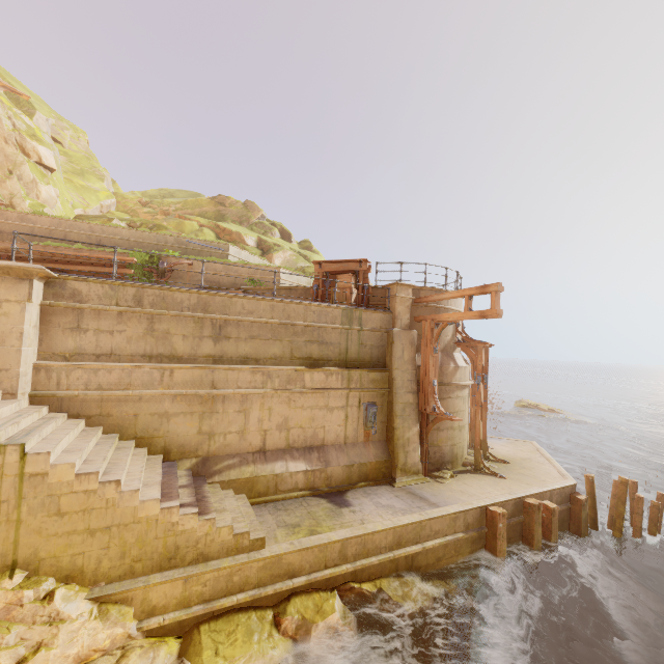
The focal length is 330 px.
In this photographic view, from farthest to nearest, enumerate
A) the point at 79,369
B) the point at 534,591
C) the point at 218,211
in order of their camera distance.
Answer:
the point at 218,211 → the point at 534,591 → the point at 79,369

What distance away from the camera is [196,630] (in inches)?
249

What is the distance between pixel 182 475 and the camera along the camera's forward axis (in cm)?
840

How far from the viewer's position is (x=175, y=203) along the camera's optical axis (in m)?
28.2

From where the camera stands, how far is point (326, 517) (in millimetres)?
8805

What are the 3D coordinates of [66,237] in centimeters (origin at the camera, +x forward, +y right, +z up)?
(1585, -1266, 453)

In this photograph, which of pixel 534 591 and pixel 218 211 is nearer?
pixel 534 591

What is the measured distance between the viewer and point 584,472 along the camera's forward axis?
20.5 m

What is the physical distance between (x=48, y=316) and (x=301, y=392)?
22.0 ft

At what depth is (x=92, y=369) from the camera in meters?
8.12

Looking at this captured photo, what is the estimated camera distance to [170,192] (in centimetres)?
3312

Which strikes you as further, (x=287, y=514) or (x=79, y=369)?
(x=287, y=514)

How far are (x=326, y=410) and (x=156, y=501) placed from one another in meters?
5.57

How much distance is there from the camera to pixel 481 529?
980 cm

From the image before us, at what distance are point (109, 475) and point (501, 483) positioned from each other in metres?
11.8

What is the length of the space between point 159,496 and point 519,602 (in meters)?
10.2

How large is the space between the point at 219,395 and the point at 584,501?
42.2ft

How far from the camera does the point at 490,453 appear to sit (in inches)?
559

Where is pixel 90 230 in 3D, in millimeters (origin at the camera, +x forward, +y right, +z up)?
(16203, -11773, 4937)

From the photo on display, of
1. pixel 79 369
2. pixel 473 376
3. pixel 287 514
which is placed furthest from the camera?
pixel 473 376

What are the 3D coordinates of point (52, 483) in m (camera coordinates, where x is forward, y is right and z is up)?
(5.67, -4.78, -2.60)

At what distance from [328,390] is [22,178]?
2033 cm

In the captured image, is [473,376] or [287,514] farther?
[473,376]
